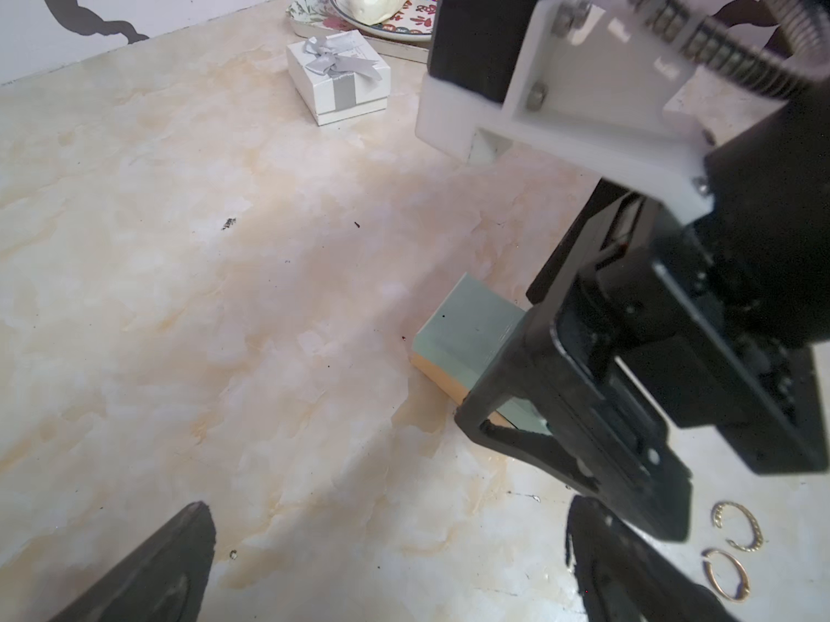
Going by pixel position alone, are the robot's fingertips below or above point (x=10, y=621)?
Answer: above
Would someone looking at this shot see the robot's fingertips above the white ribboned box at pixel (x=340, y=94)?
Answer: no
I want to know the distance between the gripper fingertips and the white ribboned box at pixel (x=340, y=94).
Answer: 33.8 cm
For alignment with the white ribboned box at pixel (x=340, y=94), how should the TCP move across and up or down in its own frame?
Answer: left: 4.2 cm / up: 10.3 cm
